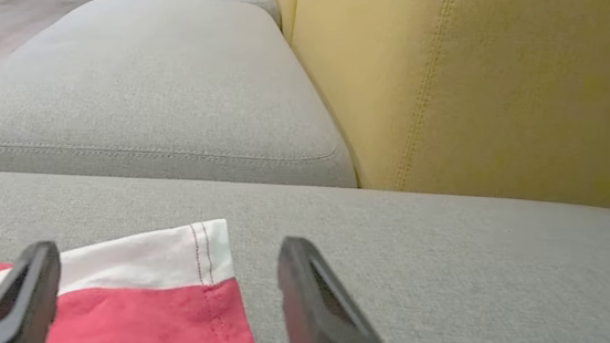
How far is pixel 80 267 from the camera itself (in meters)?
0.235

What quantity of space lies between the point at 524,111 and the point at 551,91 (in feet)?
0.096

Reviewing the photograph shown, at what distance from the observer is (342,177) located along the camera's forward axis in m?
0.683

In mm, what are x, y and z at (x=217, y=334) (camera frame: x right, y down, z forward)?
(-38, 73, 238)

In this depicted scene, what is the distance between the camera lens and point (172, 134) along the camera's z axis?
0.632 meters

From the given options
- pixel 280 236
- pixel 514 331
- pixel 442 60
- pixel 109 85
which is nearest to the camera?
pixel 514 331

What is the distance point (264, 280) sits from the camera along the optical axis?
322 mm

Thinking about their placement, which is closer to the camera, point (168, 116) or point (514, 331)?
point (514, 331)

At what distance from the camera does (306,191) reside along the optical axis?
1.512 ft

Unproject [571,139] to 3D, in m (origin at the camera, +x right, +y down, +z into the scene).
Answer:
(0.261, -0.030, 0.635)

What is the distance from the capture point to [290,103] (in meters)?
0.771

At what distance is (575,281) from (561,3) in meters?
0.297

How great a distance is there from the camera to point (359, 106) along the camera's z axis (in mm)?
756

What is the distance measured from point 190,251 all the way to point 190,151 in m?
0.374

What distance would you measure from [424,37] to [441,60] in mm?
29

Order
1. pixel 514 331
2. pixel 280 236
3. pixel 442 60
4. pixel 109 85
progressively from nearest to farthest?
pixel 514 331 < pixel 280 236 < pixel 442 60 < pixel 109 85

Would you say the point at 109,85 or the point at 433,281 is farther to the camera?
the point at 109,85

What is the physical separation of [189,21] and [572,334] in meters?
0.995

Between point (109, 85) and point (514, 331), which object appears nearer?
point (514, 331)

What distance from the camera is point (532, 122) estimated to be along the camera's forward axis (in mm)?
622

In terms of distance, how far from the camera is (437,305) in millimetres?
335

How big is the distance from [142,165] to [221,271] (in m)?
0.376

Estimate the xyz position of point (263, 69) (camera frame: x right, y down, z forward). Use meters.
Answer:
(-0.068, -0.163, 0.901)
